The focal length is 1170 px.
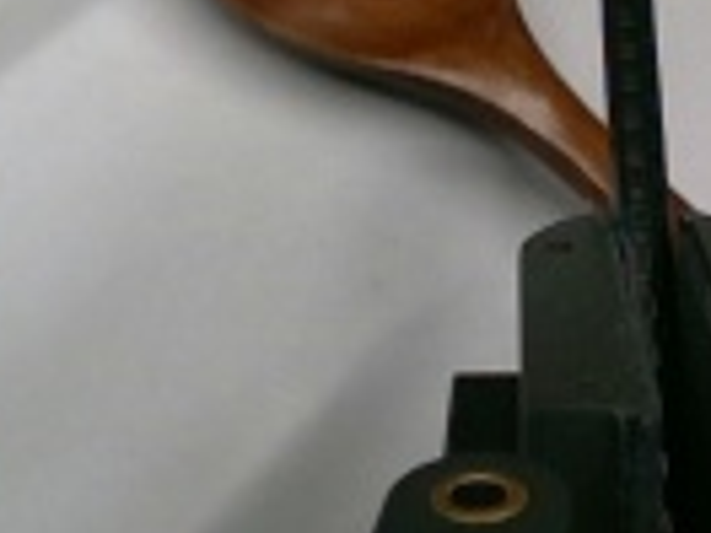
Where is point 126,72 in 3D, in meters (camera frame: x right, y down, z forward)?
(-0.031, -0.027, 0.167)

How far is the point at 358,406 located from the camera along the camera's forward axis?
0.463 feet

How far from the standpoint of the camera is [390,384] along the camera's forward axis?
0.143 meters

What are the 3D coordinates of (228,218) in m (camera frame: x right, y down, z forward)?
(-0.016, -0.006, 0.155)

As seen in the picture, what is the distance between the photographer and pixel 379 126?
0.162 metres

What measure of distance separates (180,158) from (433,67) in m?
0.036

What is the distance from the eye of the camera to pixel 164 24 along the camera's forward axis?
17.2 centimetres

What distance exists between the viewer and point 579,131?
5.77 inches

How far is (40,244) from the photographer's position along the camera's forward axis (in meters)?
0.153

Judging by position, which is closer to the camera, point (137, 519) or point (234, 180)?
point (137, 519)

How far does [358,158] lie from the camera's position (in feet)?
0.524

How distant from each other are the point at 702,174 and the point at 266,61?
2.49 inches

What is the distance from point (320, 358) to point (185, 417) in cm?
1.7

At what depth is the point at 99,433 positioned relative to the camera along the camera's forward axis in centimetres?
14.0

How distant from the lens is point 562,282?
0.089 meters

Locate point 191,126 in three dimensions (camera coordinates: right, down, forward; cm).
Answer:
(-2.1, -1.9, 16.2)
